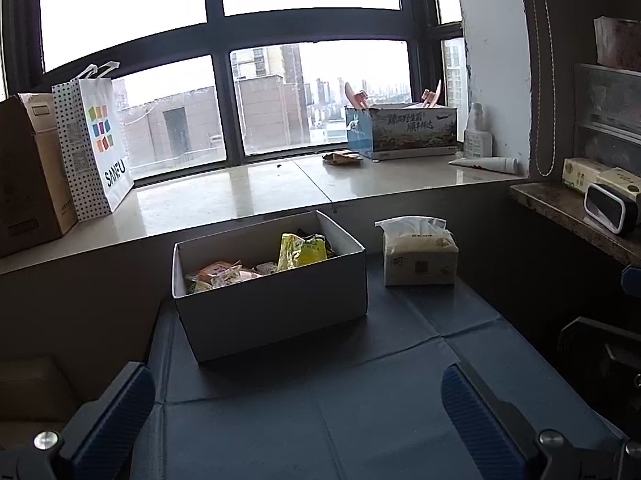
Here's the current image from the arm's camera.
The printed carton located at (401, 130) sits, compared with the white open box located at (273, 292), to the right in the photo.
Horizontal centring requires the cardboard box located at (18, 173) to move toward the right.
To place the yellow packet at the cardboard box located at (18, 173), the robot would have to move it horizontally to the left in the image.
